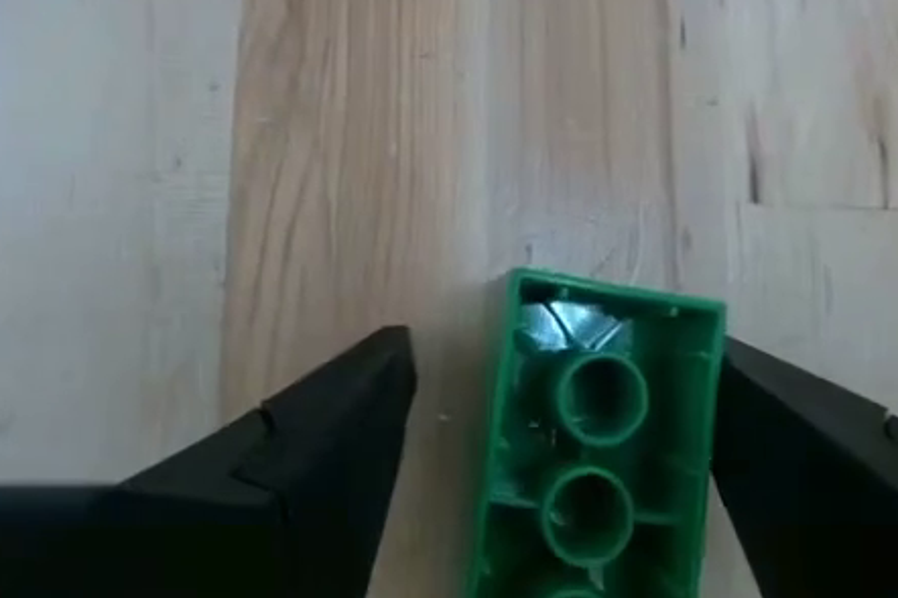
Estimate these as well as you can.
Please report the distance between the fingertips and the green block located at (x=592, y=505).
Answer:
27 mm.
